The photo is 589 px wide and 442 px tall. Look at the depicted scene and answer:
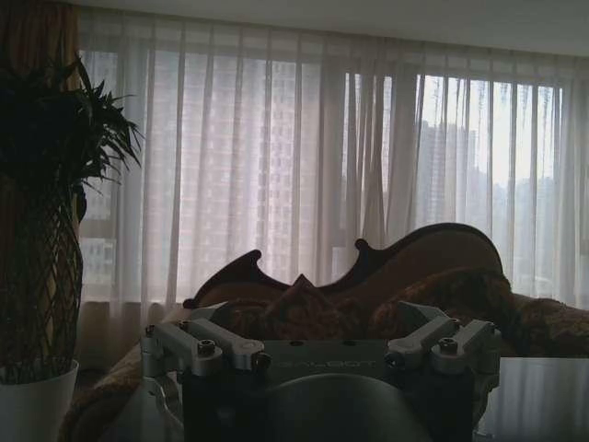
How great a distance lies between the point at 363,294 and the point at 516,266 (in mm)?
1484

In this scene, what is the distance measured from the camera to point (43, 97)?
1412 millimetres

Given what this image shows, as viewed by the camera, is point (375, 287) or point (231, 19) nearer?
point (375, 287)

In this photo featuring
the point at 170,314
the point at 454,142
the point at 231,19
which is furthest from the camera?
the point at 454,142

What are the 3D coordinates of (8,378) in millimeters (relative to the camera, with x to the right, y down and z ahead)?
(-1201, 654, 1501)

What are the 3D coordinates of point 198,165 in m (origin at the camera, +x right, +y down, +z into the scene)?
(-0.635, -0.382, 2.372)

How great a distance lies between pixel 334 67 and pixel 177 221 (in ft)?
4.871

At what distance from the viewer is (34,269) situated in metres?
1.604

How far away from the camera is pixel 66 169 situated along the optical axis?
158.6 cm

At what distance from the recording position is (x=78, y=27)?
2.292m

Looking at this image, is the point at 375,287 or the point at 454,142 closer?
the point at 375,287

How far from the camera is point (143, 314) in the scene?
2328mm

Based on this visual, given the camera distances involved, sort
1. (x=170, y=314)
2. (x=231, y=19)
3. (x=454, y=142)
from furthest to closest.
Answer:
(x=454, y=142) > (x=231, y=19) > (x=170, y=314)

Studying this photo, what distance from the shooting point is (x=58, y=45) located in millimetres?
2152

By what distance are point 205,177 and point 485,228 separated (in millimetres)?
1987

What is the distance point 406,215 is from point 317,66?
1.190 m

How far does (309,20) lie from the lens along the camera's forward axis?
2189 mm

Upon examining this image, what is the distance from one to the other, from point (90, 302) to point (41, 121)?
1292 millimetres

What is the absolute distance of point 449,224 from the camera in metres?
1.928

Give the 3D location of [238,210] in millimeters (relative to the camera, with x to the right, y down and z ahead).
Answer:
(-373, -87, 2400)

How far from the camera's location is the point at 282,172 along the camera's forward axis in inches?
95.68

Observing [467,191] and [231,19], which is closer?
[231,19]

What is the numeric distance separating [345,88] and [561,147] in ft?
5.520
